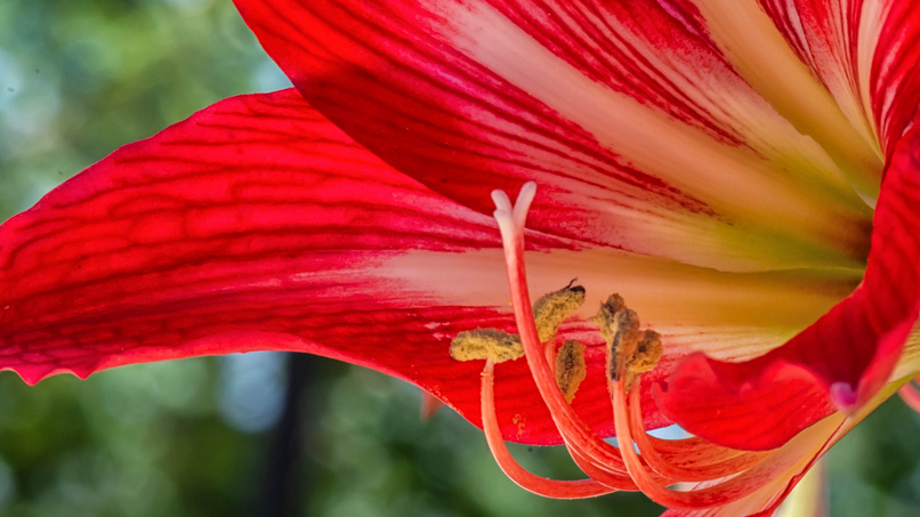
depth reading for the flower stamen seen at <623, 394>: 30.5 cm
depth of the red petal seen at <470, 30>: 31.5 cm
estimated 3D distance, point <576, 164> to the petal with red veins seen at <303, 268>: 3.4 cm
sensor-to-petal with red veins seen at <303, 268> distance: 31.9 cm
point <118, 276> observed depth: 31.4 cm
